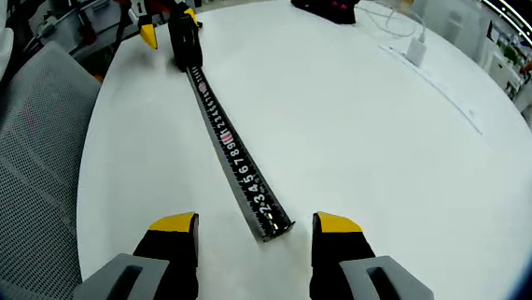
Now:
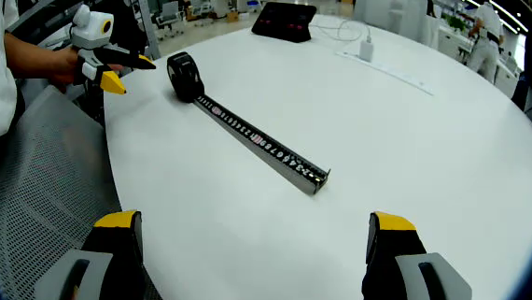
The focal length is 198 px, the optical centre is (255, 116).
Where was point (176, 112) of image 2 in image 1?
[165, 78]
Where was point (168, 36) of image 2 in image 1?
out of view
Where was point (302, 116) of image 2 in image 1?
[305, 118]
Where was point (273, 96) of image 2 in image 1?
[280, 82]
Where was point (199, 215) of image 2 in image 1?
[130, 209]
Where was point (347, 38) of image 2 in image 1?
[397, 32]
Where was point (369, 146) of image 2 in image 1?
[379, 189]
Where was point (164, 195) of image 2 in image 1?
[111, 174]
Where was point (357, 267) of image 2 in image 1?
out of view
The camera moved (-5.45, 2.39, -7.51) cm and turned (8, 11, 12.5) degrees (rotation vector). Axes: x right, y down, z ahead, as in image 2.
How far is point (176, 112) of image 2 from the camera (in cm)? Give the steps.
Same point in image 1: (165, 78)
Lens distortion: too large to triangulate
Estimated depth ≈ 31.7 cm
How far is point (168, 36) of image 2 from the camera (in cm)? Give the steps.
Same point in image 1: out of view, so can't triangulate
Estimated depth ≈ 336.2 cm
